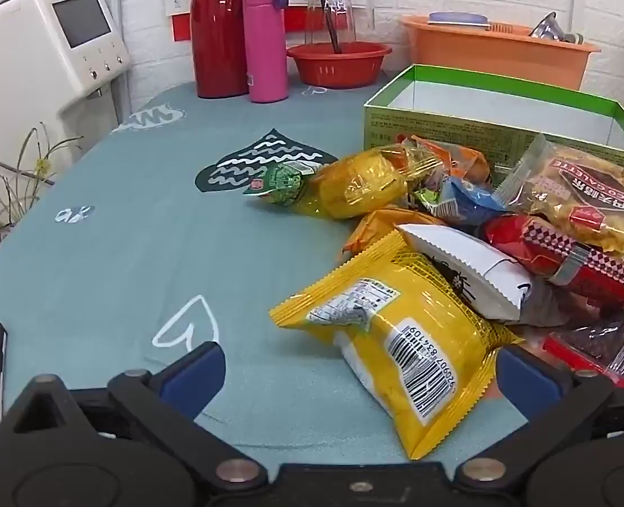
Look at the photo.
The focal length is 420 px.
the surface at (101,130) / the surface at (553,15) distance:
0.82 metres
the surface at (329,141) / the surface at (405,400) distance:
0.35 metres
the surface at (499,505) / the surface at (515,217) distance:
0.19 metres
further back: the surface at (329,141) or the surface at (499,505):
the surface at (329,141)
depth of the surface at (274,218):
0.33 metres
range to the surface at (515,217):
0.21 metres
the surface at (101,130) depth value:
0.72 metres
